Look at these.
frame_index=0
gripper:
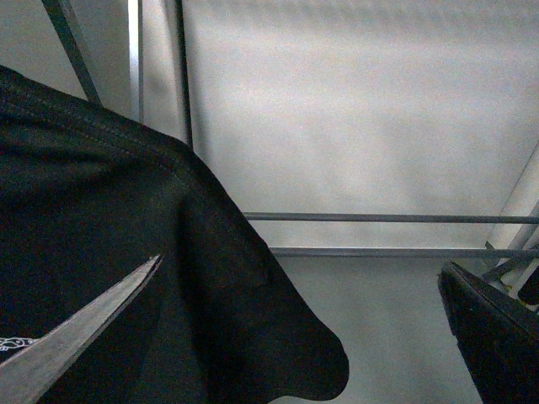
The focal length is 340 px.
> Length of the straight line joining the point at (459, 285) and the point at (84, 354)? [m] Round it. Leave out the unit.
0.09
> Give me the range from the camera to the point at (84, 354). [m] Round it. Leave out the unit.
0.06
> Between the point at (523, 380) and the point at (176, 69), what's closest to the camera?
point at (523, 380)
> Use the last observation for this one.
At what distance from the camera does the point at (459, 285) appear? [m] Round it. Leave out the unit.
0.09
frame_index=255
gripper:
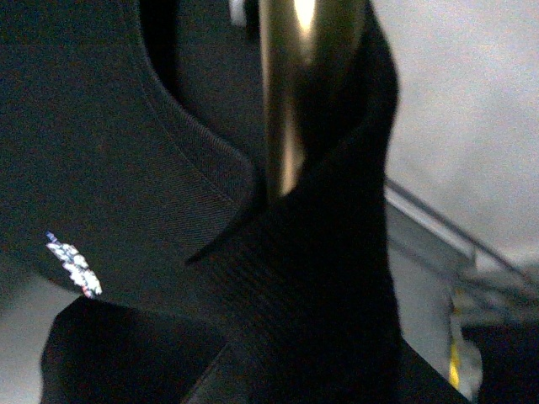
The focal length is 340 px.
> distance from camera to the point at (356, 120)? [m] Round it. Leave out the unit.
0.07
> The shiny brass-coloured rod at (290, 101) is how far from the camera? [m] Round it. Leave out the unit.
0.07
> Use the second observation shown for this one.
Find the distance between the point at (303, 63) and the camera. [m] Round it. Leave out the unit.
0.07
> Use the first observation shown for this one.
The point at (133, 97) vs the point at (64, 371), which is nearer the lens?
point at (64, 371)
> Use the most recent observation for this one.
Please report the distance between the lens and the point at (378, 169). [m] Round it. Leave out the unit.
0.06
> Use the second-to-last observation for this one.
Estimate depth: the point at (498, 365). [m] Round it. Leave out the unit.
0.08
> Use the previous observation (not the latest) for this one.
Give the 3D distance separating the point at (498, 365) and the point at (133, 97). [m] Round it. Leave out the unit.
0.97
